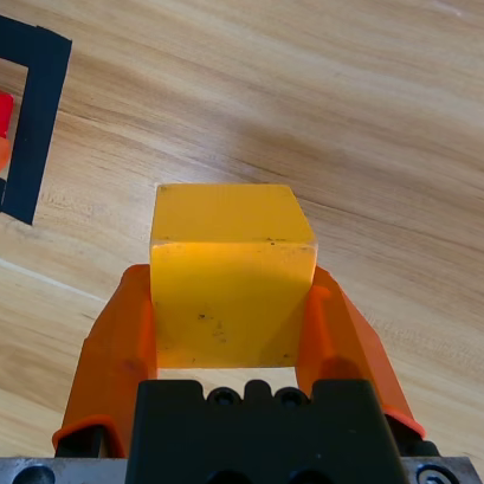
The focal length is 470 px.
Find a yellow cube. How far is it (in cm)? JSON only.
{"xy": [232, 246], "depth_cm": 11.9}
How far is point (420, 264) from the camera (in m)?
0.24
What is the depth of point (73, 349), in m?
0.29
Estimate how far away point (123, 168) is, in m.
0.25
